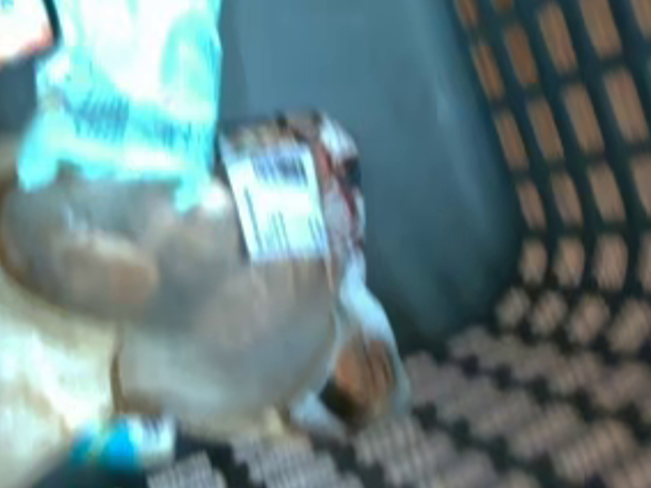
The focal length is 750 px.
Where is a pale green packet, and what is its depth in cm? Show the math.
Pixel: (123, 125)
Edge pixels: (56, 50), (220, 72)
Size in pixels = sqrt((220 - 56)^2 + (72 - 50)^2) = 165 px
Real size ≈ 6.8 cm
Distance from the camera = focal length * real size / size in pixels = 750 * 6.8 / 165 = 30.9 cm
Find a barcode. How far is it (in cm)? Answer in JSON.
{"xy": [277, 169], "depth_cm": 32.4}
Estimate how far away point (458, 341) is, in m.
0.341
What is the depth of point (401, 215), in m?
0.359
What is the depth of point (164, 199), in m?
0.305
